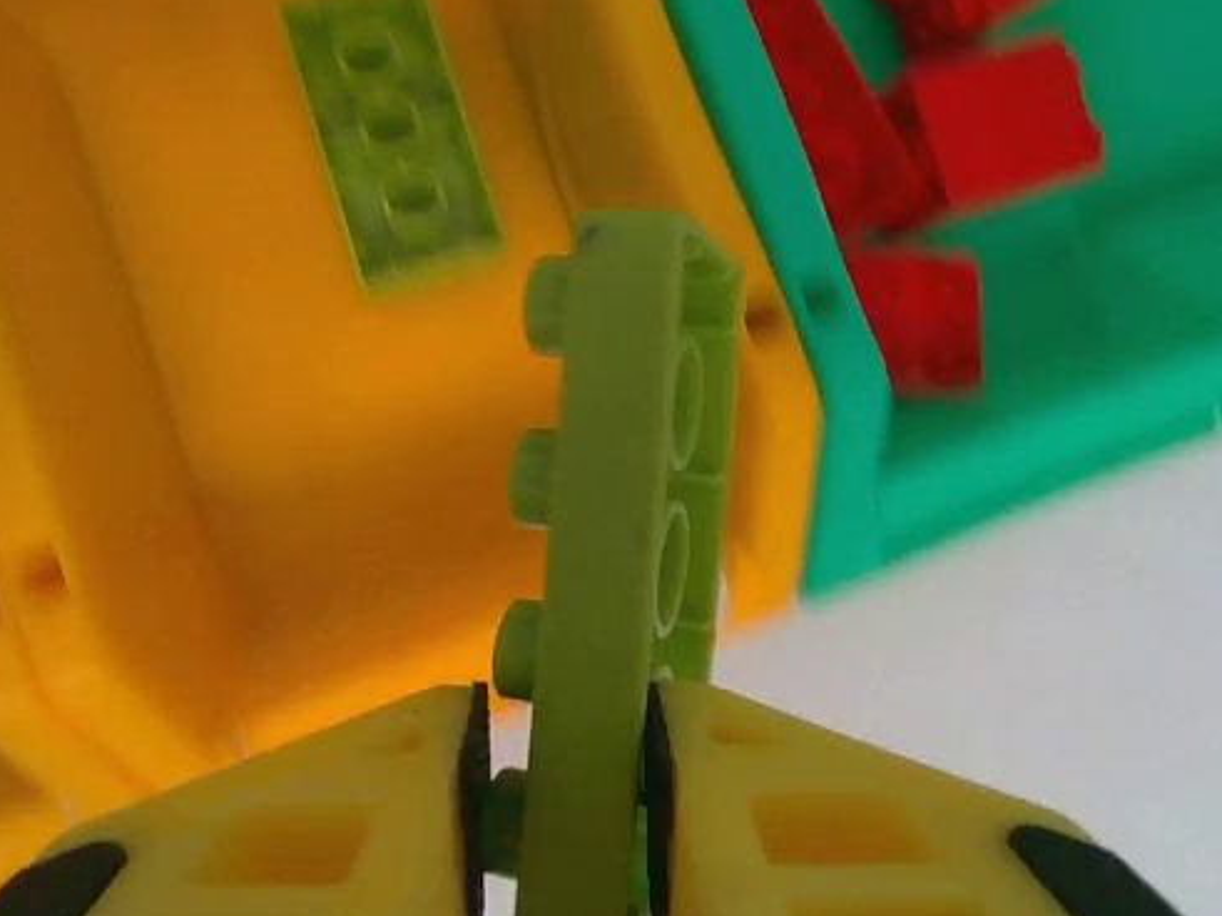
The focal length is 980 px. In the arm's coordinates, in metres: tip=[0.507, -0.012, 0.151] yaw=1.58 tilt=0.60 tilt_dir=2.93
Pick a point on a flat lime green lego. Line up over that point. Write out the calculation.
Flat lime green lego: at (613, 596)
Going straight down, the gripper lands at: (565, 733)
Error right in the picture ≈ 0.002 m
Error up in the picture ≈ 0.015 m
Picture right, in the arm's axes = (cos(yaw), sin(yaw)) = (cos(1.58), sin(1.58)) = (-0.009, 1.000)
Picture up, in the arm's axes = (-sin(yaw), cos(yaw)) = (-1.000, -0.009)
Move = error right × picture right + error up × picture up = 0.002 × (-0.009, 1.000) + 0.015 × (-1.000, -0.009) = (-0.015, 0.002) m
Goal = tip + move = (0.507, -0.012) + (-0.015, 0.002) = (0.492, -0.010) m
Length of the move = √((-0.015)² + 0.002²) = 0.015 m
Already lined up (within 0.02 m)? 0.015 < 0.02, so yes
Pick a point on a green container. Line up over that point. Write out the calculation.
Green container: at (1146, 397)
Going straight down, the gripper lands at: (565, 733)
Error right in the picture ≈ 0.131 m
Error up in the picture ≈ 0.042 m
Picture right, in the arm's axes = (cos(yaw), sin(yaw)) = (cos(1.58), sin(1.58)) = (-0.009, 1.000)
Picture up, in the arm's axes = (-sin(yaw), cos(yaw)) = (-1.000, -0.009)
Move = error right × picture right + error up × picture up = 0.131 × (-0.009, 1.000) + 0.042 × (-1.000, -0.009) = (-0.043, 0.131) m
Goal = tip + move = (0.507, -0.012) + (-0.043, 0.131) = (0.464, 0.119) m
Length of the move = √((-0.043)² + 0.131²) = 0.138 m
Already lined up (within 0.02 m)? 0.138 ≥ 0.02, so no
